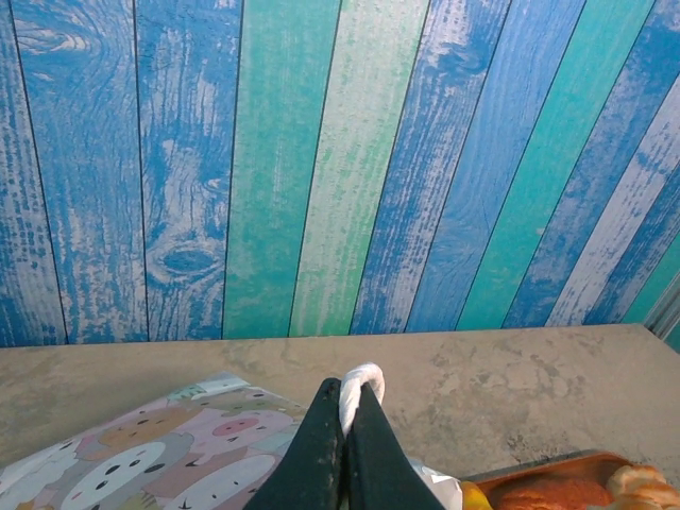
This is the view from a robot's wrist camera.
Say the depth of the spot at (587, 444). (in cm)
52.5 centimetres.
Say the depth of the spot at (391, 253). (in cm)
59.1 centimetres.
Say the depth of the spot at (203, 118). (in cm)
43.7 centimetres.
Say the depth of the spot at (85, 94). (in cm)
39.7 centimetres.
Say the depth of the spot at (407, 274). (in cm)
61.8 centimetres.
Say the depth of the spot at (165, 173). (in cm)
45.6 centimetres.
